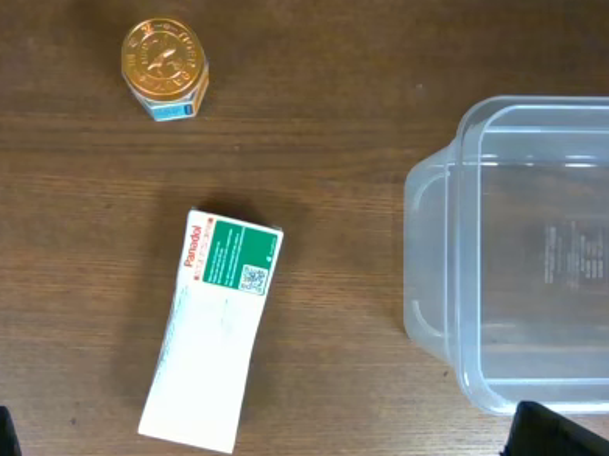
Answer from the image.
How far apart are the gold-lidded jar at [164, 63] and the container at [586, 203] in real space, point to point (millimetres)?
About 266 millimetres.

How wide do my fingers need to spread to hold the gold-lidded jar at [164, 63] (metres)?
About 0.041 metres.

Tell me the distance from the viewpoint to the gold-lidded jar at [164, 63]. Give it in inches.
About 9.5 inches.

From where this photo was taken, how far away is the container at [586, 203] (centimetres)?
About 31.5 centimetres.

